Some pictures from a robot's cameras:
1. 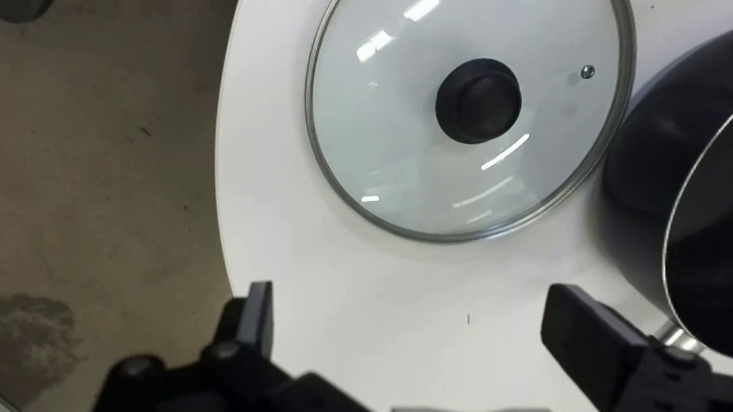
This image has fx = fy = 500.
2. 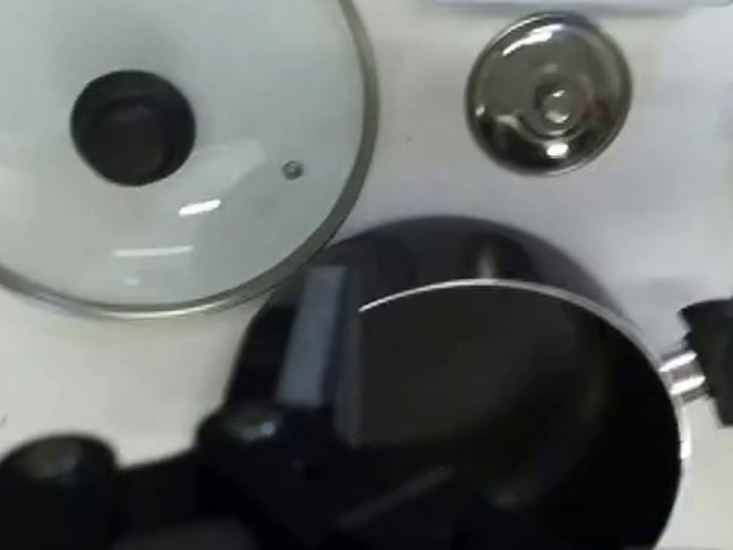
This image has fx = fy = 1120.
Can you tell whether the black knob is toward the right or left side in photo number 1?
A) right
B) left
A)
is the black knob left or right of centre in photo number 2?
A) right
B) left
B)
